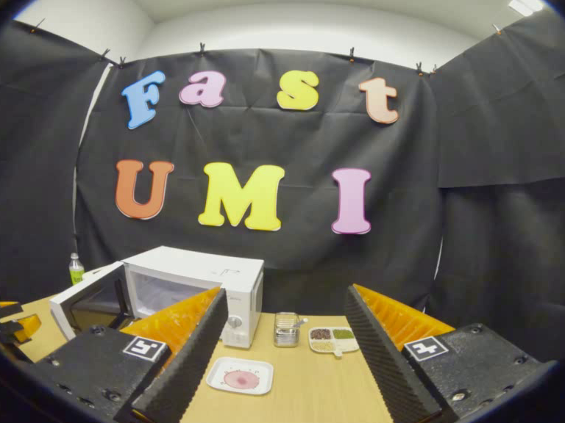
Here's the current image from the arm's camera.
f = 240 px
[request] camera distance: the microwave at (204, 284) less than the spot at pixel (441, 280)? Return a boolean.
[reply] True
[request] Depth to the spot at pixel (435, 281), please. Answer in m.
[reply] 0.896 metres
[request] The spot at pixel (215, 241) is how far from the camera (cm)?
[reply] 96.9 centimetres
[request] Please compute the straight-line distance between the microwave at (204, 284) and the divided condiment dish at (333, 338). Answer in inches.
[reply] 18.1 inches
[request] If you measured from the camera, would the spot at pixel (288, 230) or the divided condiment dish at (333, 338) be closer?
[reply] The divided condiment dish at (333, 338)
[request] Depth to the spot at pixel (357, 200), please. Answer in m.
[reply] 0.940 metres
